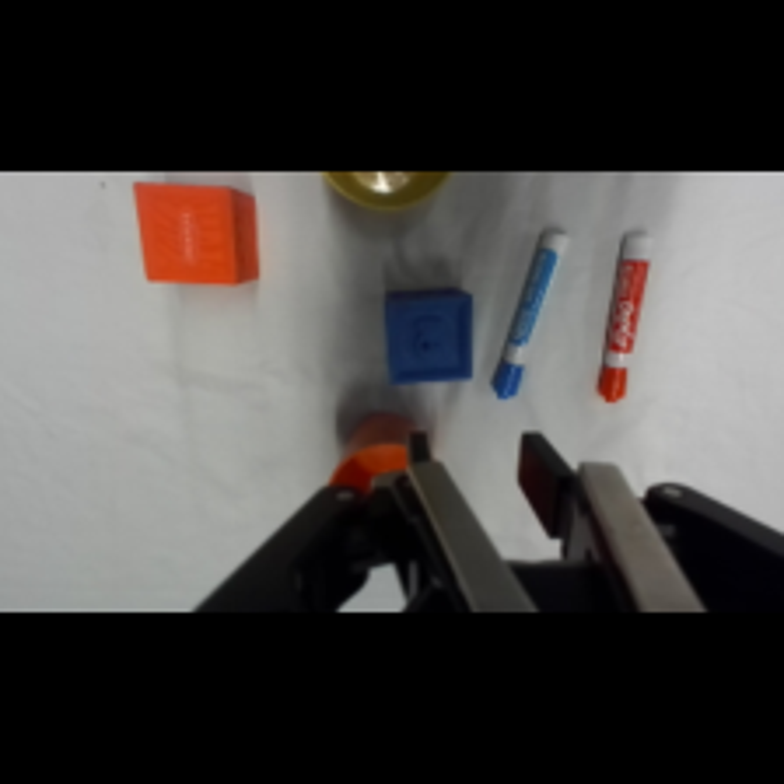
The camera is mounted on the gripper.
Question: Looking at the blue cube, how wide is it (mm)? Roughly is fine. Reply in plain English.
Answer: 54 millimetres or so.

Question: How far is it from the orange block near (190,232) over to the blue cube near (428,334) (mm)? Roughly is fine. Reply in plain English.
Answer: Just about 160 millimetres.

